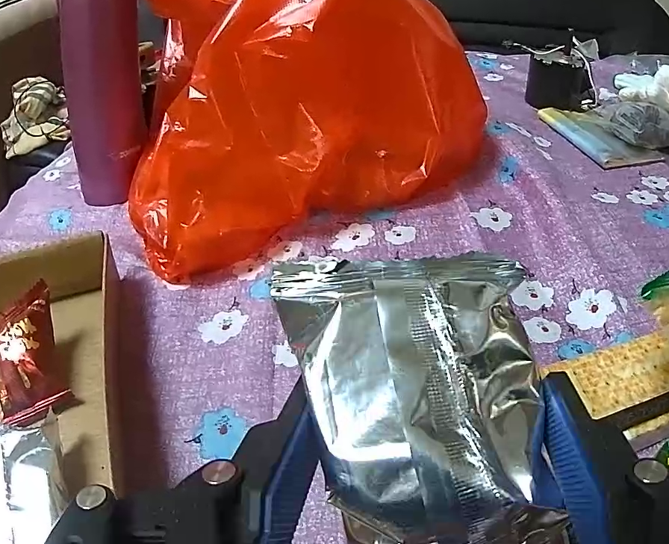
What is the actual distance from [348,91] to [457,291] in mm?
173

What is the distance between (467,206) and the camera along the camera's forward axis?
0.285 m

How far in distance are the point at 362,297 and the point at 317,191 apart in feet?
0.543

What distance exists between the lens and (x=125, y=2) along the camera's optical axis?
0.266 metres

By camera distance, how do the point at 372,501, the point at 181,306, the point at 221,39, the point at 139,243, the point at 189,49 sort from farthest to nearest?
1. the point at 189,49
2. the point at 139,243
3. the point at 181,306
4. the point at 221,39
5. the point at 372,501

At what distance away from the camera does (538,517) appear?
0.086m

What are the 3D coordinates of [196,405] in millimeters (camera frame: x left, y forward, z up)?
(67, 204, -62)

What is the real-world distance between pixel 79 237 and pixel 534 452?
257 millimetres

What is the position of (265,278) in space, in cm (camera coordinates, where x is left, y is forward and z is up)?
(3.9, 25.9, -0.4)

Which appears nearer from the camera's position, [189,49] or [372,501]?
[372,501]

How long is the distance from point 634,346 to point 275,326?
0.574 feet

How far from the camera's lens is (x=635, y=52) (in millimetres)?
1096

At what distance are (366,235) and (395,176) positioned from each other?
0.137 feet

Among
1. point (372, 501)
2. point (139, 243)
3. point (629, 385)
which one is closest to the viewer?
point (372, 501)

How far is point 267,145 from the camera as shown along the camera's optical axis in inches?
9.75

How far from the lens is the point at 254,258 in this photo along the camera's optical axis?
27.3 cm

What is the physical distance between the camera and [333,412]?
0.326 ft

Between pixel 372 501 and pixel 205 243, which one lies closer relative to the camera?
pixel 372 501

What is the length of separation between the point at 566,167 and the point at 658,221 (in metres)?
0.092

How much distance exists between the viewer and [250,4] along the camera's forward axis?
0.219 m

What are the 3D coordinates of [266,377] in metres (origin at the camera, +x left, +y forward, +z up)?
(0.033, 0.211, -0.049)

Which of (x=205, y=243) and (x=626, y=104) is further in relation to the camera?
(x=626, y=104)

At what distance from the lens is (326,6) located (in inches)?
8.41
